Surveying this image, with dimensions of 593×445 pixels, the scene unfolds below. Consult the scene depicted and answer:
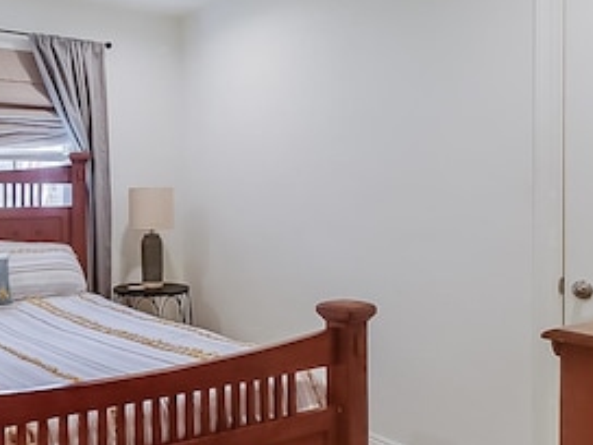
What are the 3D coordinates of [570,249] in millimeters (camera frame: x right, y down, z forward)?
(993, 100, 2694)

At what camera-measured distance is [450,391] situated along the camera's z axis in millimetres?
3077

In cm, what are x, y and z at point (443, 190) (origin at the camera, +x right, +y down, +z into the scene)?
(62, -14, 308)

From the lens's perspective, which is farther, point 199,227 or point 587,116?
point 199,227

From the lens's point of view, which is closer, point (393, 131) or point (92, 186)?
point (393, 131)

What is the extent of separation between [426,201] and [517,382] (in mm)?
847

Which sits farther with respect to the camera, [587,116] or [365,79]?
[365,79]

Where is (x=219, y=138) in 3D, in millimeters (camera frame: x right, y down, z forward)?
(-527, -556, 4304)

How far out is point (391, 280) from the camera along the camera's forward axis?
10.8 feet

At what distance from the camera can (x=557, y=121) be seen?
270cm

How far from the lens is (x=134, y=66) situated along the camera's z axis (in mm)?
4358

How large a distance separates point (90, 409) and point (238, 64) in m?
2.91

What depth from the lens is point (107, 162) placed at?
13.5 ft

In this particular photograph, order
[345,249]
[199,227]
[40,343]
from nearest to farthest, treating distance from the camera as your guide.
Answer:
[40,343], [345,249], [199,227]

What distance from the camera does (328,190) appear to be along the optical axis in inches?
141

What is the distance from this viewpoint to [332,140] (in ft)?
11.7

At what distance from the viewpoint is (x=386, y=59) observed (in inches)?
130

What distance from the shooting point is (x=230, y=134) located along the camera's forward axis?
4216 millimetres

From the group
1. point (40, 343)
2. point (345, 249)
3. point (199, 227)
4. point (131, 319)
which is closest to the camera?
point (40, 343)

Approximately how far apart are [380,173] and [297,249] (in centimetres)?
72

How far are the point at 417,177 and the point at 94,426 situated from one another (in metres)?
1.98

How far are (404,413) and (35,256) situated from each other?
2.07 metres

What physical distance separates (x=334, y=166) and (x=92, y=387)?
2159 mm
